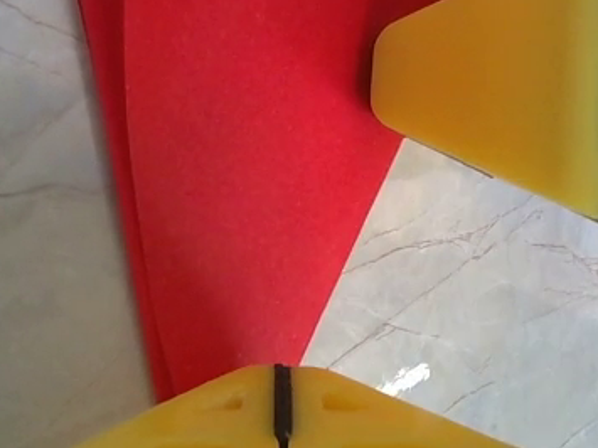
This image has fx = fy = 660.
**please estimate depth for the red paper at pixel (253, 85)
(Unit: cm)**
9.1

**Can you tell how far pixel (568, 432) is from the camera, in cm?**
20.0

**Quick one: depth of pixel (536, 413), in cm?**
18.3

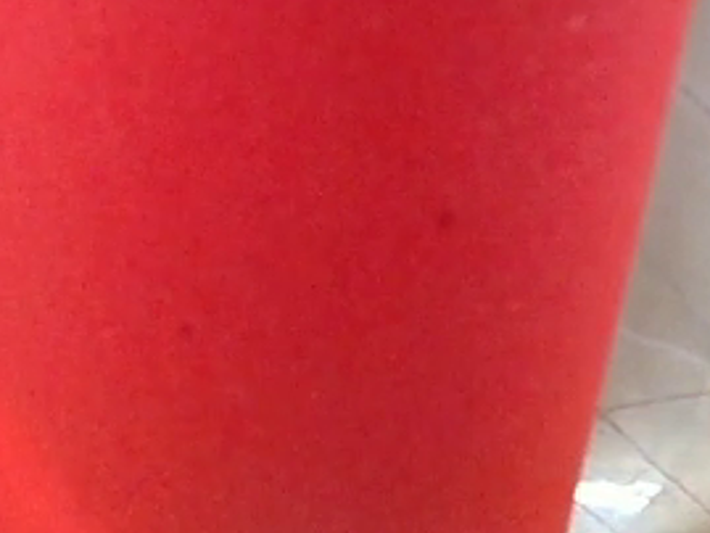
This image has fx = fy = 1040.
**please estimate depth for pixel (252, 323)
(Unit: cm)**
6.8

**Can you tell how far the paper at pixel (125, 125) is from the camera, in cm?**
6.1

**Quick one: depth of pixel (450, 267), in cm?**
6.4

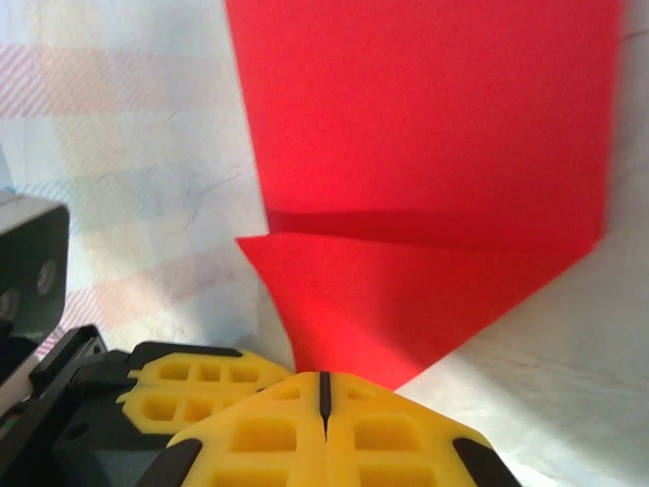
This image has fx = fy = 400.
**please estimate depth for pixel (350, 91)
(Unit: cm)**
9.8

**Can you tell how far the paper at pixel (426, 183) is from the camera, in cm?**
8.9

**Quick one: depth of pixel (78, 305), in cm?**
41.2

